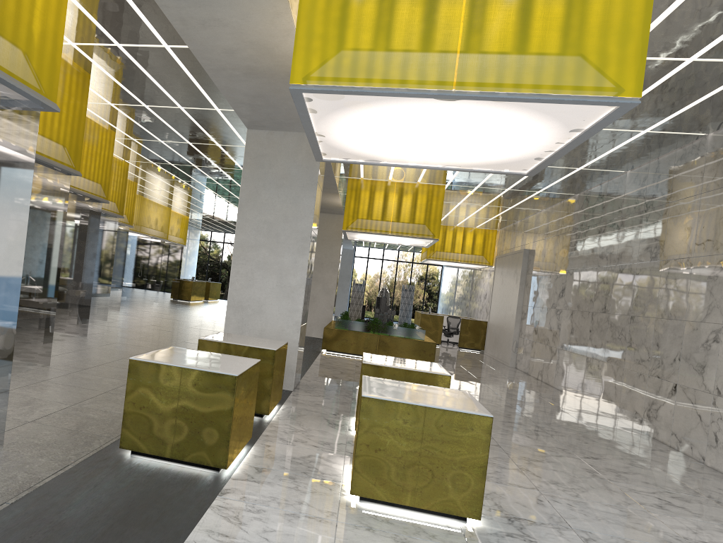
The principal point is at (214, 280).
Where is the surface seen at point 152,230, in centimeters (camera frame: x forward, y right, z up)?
(3457, -356, 290)

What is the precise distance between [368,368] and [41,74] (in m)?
6.12

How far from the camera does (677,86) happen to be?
30.2ft

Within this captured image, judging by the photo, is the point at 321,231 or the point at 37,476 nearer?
the point at 37,476

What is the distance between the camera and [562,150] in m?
7.02

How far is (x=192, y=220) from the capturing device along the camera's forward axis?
4475cm

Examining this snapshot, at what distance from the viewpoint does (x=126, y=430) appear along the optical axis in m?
6.94

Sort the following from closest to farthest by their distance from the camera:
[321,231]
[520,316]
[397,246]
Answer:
1. [520,316]
2. [321,231]
3. [397,246]

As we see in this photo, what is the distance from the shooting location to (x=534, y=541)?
5.90 meters

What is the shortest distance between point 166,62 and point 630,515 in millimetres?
9559

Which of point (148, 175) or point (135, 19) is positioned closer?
point (135, 19)

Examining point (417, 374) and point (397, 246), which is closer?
point (417, 374)

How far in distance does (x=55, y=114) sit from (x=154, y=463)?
692 centimetres

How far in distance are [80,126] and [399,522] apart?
9.24 m

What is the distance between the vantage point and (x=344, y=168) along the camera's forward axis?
729 inches

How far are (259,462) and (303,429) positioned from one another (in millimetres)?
2125

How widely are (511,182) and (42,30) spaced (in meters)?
15.3

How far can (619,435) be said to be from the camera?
11.9 meters

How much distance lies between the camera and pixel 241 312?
1281 cm

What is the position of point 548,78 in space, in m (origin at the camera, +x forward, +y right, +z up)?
(5.38, 2.99, 1.81)

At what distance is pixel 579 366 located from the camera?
16.5m

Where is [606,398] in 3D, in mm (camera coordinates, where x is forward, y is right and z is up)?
(14445, 9381, -2818)

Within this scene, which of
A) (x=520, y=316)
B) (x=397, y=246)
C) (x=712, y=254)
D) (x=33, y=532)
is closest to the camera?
(x=33, y=532)
